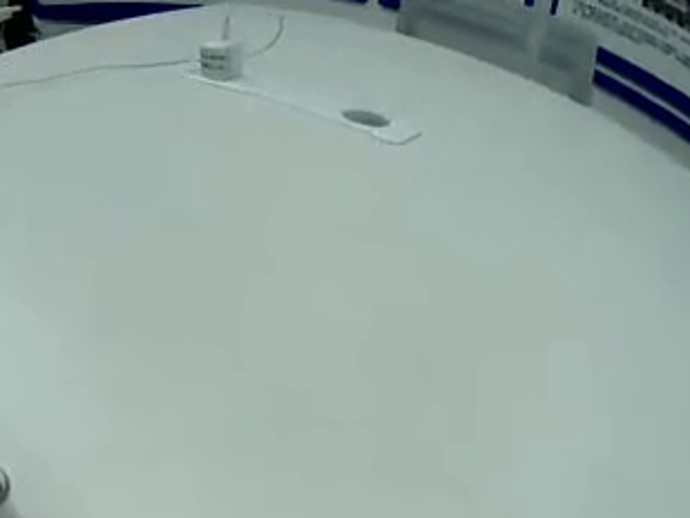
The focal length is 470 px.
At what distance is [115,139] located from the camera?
0.323 m

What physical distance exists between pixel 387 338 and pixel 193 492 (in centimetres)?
10.4

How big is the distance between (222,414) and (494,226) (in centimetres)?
21.8

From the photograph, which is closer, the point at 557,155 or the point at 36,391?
the point at 36,391

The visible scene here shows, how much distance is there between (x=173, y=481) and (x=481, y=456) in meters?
0.112

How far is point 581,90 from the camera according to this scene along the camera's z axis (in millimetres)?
879

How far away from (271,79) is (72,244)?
1.083ft

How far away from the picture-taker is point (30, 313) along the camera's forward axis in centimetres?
17.4

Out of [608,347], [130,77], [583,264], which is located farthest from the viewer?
[130,77]

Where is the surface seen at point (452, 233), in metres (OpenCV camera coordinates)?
(0.065, -0.017, 0.281)

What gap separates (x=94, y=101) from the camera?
394mm

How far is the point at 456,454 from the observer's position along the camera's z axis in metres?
0.160

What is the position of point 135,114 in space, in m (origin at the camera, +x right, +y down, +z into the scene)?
(-0.172, -0.132, 0.367)

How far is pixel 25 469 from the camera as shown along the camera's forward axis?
11.8 centimetres

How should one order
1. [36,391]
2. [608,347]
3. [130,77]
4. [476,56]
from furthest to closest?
[476,56]
[130,77]
[608,347]
[36,391]

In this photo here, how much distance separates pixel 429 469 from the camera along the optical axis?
0.153m

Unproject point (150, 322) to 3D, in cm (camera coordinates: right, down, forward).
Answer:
(-8.0, 2.5, 18.2)

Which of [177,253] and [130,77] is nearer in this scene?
[177,253]

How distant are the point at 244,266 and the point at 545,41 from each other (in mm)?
943

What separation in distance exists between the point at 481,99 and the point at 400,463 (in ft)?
1.750

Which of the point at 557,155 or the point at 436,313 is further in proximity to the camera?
the point at 557,155

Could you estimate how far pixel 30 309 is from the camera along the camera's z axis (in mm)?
175

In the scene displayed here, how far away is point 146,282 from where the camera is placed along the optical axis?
7.94 inches
